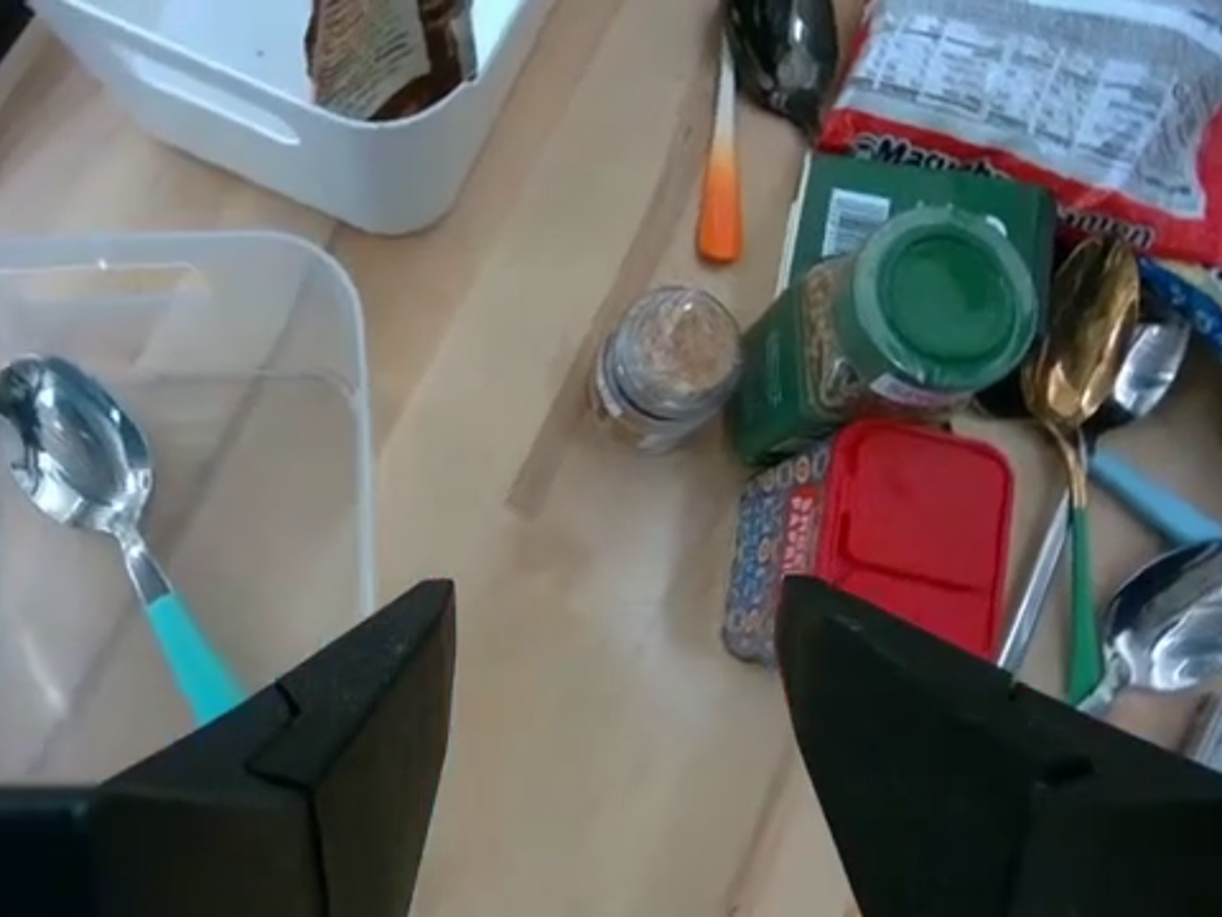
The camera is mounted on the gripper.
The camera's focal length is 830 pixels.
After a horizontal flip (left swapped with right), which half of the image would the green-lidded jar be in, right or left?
left
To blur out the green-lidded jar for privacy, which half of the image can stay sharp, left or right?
left
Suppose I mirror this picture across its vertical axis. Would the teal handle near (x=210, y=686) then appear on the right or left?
right
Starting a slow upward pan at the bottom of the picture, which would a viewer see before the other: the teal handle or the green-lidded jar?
the teal handle
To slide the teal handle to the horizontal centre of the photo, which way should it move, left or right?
right
